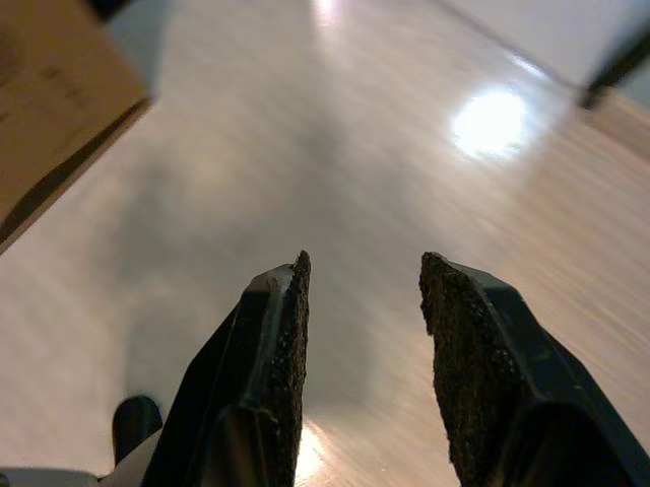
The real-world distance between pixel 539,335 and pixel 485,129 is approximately 72.1 cm.
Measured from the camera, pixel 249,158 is 77.0 cm away.
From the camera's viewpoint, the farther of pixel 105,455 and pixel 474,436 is pixel 105,455.
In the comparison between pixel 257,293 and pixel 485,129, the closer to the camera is pixel 257,293.
